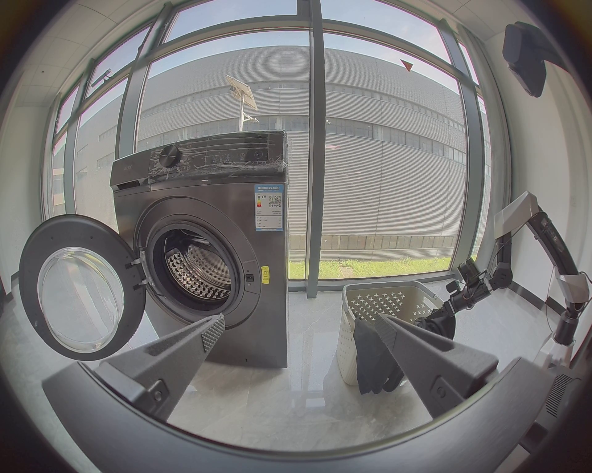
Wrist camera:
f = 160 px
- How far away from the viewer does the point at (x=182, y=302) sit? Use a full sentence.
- Relative to the camera, the point at (x=182, y=302) sits at a depth of 48 cm.
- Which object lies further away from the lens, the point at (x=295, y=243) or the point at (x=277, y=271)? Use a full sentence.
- Looking at the point at (x=295, y=243) and the point at (x=277, y=271), the one further back is the point at (x=295, y=243).
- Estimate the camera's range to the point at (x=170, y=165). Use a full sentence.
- Looking through the camera, the point at (x=170, y=165) is about 33 cm away.
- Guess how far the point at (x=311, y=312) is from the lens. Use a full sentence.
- Relative to the camera, the point at (x=311, y=312) sits at a depth of 95 cm.
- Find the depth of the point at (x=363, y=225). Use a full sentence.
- In camera coordinates, the point at (x=363, y=225) has a depth of 107 cm.
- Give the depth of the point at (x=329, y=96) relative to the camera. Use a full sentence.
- The distance between the lens and the point at (x=329, y=96) is 80 cm.
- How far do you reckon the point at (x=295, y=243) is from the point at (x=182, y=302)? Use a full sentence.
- The point at (x=182, y=302) lies at a distance from the point at (x=295, y=243) of about 74 cm.
